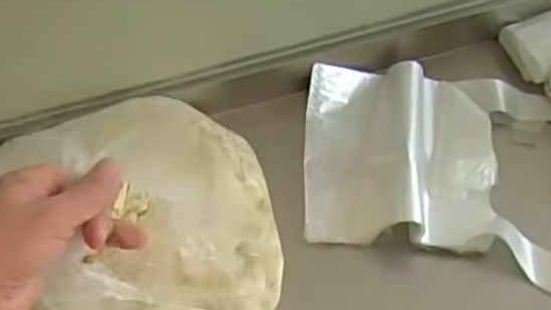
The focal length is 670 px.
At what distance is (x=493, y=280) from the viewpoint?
2.049ft

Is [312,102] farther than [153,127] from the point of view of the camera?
Yes

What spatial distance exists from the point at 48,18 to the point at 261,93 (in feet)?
0.900

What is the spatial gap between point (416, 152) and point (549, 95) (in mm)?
174

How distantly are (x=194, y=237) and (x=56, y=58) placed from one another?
1.196ft

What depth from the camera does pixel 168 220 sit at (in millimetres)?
577

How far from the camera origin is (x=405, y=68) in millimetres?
721

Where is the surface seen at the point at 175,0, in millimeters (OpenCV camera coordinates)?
(-125, -192, 833)

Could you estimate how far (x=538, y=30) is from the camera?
0.726 m

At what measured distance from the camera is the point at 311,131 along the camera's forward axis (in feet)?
2.298

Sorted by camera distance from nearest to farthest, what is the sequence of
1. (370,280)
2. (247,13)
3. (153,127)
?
(153,127) < (370,280) < (247,13)

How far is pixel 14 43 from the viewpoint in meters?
0.794

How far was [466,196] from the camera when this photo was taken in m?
0.649

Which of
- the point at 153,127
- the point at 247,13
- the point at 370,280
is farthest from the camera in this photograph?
the point at 247,13

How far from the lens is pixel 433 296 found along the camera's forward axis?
64.6 centimetres

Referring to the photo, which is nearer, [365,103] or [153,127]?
[153,127]

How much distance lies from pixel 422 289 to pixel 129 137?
31.2 cm

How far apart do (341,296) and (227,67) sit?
0.850ft

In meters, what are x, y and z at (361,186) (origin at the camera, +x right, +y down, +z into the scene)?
(0.083, 0.030, 0.646)

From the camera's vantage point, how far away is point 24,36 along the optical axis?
79.7 cm

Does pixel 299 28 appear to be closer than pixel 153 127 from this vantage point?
No

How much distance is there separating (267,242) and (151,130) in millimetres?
145

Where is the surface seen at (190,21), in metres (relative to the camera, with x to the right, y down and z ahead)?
(-0.108, -0.168, 0.846)
